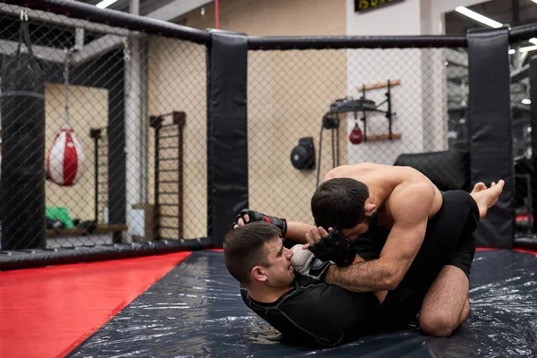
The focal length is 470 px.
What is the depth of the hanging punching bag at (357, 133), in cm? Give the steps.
Opposite edges: (356, 122), (356, 144)
Real span ≈ 23.2 cm
Span in pixels = 144 − 122 = 22 px
Depth = focal length × real span / span in pixels = 470 × 23.2 / 22 = 495.6 cm
